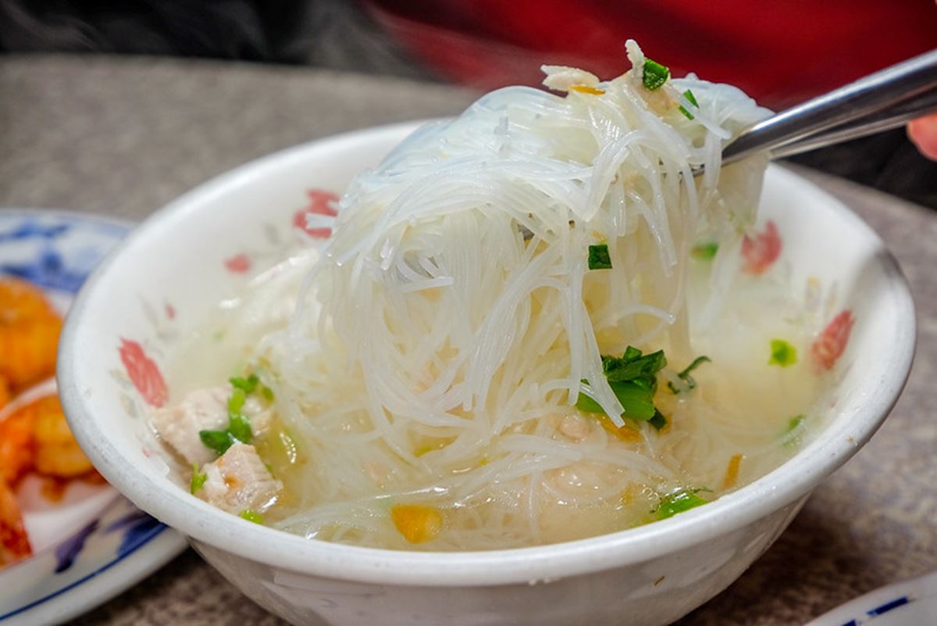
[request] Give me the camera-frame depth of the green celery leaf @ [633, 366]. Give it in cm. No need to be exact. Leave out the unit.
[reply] 30
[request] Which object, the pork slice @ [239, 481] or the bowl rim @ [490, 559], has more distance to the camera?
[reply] pork slice
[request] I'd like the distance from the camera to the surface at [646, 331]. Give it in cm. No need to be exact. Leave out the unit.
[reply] 31
